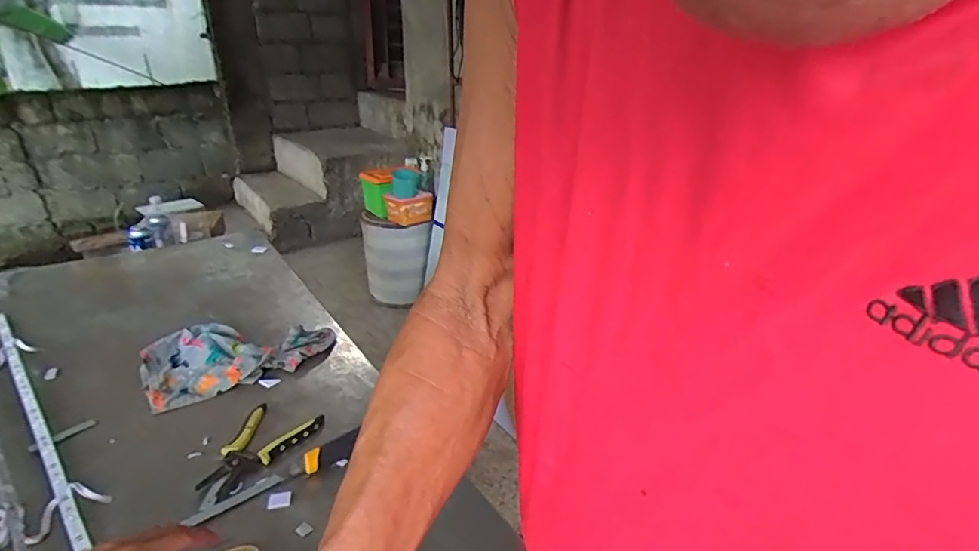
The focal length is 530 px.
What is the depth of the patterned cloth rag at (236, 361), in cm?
92.0
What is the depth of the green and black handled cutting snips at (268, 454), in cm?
70.3
